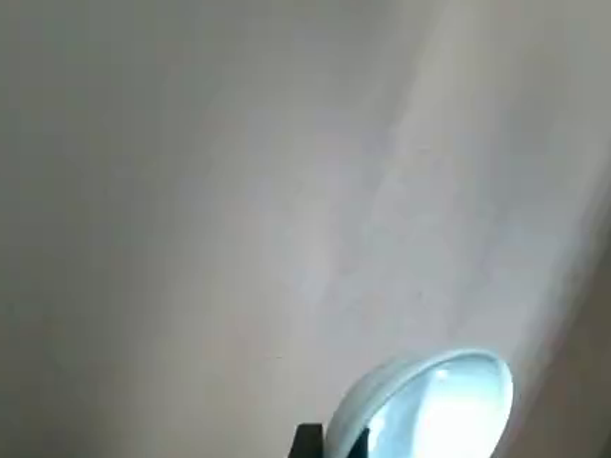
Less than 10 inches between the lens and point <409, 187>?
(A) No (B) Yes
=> A
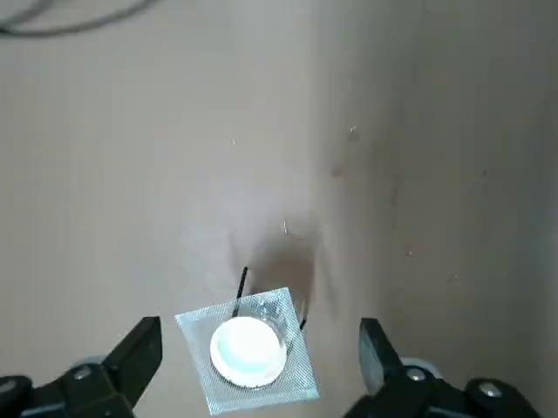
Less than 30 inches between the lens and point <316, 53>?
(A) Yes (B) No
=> A
